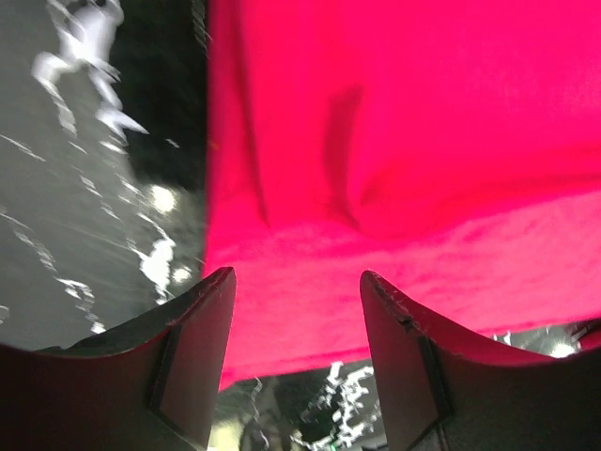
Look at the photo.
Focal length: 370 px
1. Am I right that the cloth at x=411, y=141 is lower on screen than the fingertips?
No.
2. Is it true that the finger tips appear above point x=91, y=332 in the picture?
Yes.
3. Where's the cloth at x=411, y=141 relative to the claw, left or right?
Right.
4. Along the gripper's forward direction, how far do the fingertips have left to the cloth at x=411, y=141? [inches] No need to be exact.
2 in.
